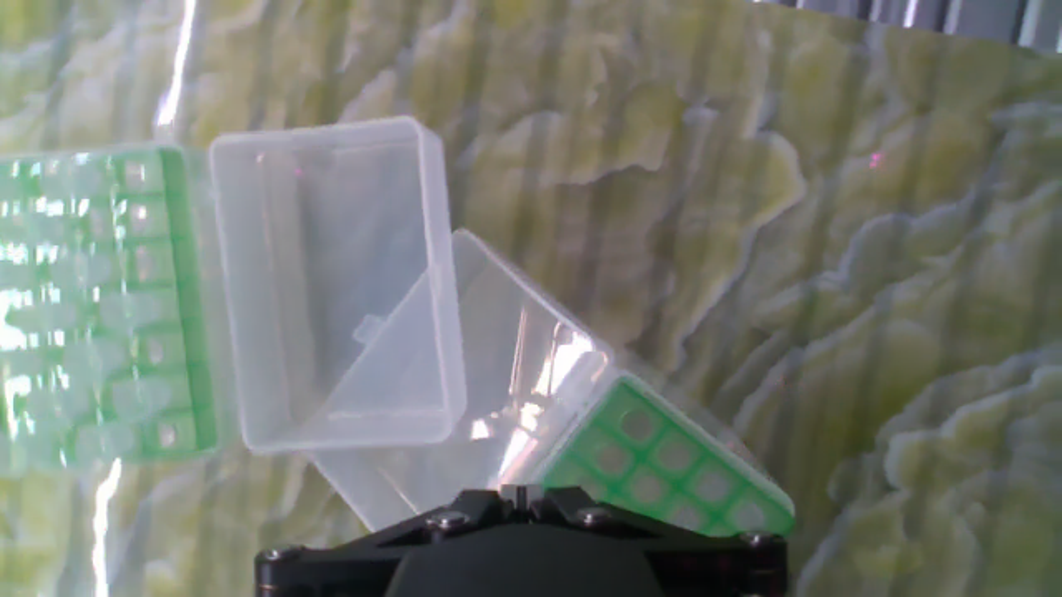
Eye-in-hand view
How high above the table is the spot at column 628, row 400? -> 0.131 m
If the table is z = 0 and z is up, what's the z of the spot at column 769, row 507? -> 0.134 m
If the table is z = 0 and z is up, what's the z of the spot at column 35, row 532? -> 0.000 m
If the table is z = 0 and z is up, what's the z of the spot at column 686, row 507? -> 0.134 m
